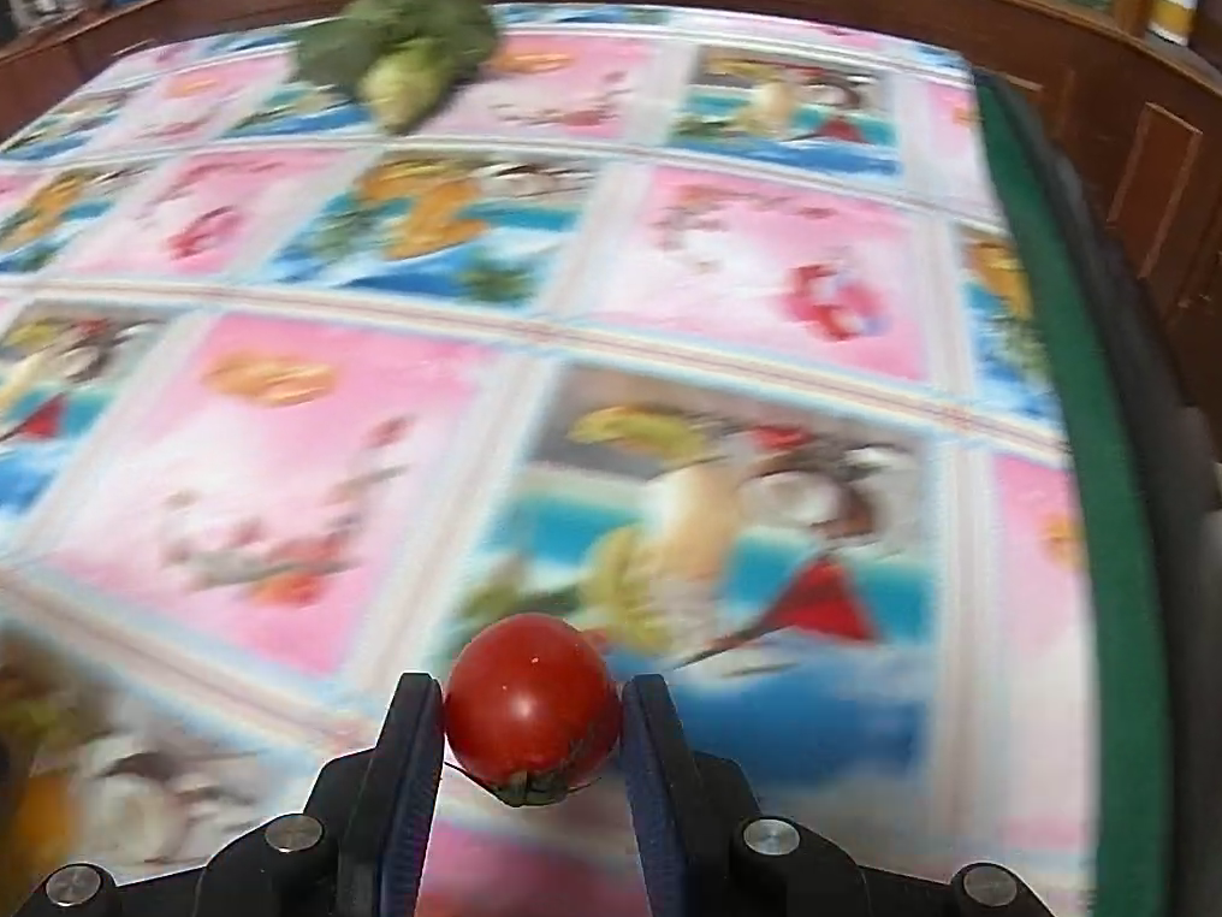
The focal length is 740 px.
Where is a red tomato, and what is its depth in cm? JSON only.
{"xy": [532, 711], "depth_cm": 11.3}
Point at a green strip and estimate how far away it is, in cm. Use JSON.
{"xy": [1133, 696], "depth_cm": 14.5}
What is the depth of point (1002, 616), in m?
0.167
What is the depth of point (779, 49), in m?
0.369
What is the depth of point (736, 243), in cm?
27.4
